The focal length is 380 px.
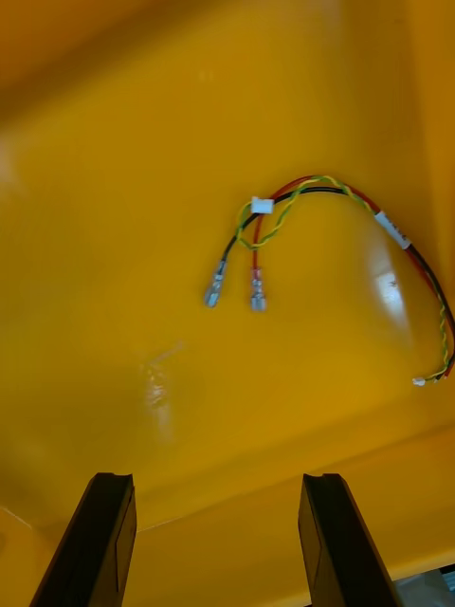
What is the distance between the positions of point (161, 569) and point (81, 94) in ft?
0.945

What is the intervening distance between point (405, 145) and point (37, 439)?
24.4cm

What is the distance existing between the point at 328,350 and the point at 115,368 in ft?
0.376

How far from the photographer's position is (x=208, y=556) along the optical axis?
0.251m

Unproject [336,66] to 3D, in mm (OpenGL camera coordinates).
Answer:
(43, 86, -135)

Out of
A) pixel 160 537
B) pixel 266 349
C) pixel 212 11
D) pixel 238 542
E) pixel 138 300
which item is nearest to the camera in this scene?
pixel 212 11

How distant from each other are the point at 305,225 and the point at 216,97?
6.4 cm

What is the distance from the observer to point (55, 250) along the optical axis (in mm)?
162

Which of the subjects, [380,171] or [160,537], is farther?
[160,537]

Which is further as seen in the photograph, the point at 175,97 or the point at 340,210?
the point at 340,210

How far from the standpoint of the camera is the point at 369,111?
144mm

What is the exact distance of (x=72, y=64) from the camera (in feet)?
0.420

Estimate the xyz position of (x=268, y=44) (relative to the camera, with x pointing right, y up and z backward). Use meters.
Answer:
(0.017, 0.091, -0.130)

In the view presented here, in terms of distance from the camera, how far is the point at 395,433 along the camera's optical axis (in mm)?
245

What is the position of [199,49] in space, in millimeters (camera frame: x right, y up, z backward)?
(-7, 88, -129)

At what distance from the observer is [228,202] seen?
157 millimetres

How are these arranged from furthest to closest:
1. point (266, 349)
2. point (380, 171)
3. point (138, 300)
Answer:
point (266, 349) > point (138, 300) > point (380, 171)

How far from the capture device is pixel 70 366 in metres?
0.194

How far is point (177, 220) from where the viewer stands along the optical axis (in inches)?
6.28

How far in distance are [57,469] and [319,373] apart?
0.174 metres

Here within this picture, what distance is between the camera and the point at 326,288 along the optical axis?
183 millimetres

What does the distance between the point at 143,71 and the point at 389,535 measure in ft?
0.890

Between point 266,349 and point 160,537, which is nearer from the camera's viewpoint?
point 266,349
